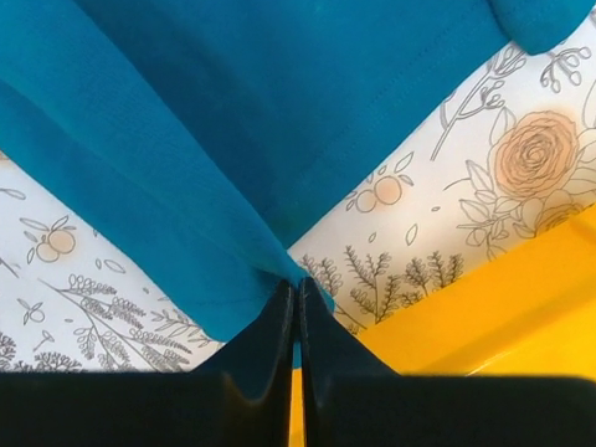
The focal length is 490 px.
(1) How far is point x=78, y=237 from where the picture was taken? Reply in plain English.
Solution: Along the camera's viewing axis, point x=78, y=237 is 0.189 metres out.
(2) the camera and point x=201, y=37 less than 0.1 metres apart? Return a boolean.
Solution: False
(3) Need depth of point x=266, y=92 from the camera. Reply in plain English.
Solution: The range from the camera to point x=266, y=92 is 0.176 metres.
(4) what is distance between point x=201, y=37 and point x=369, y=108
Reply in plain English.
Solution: Straight-line distance, point x=201, y=37 to point x=369, y=108: 0.065 metres.
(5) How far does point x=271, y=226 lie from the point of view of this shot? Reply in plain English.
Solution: Point x=271, y=226 is at a depth of 0.197 metres.
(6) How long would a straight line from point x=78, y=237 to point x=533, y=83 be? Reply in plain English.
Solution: The real-world distance between point x=78, y=237 and point x=533, y=83 is approximately 0.188 metres.
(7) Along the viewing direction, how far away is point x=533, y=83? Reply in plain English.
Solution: The distance between the lens and point x=533, y=83 is 0.191 metres.
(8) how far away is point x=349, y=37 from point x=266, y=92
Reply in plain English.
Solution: As the crow flies, point x=266, y=92 to point x=349, y=37 is 0.035 metres.
